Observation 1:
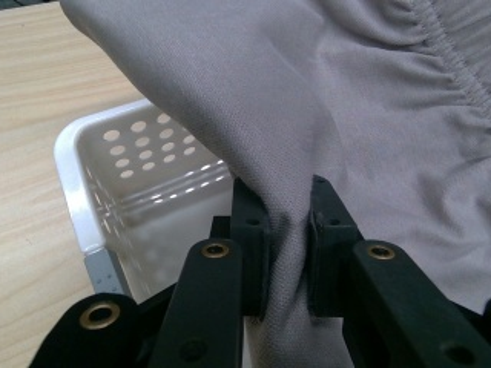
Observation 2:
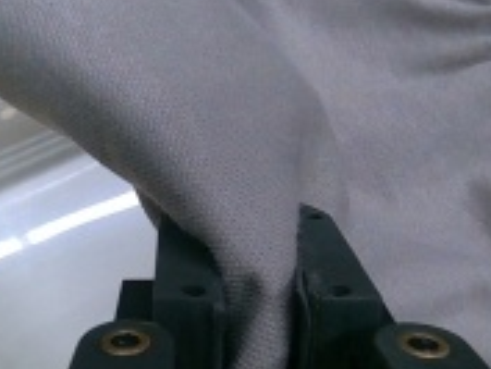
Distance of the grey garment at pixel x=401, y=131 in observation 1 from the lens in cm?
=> Around 15.9 cm
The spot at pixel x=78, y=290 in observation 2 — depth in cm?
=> Around 29.3 cm
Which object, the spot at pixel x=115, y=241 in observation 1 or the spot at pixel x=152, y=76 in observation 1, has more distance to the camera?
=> The spot at pixel x=115, y=241 in observation 1
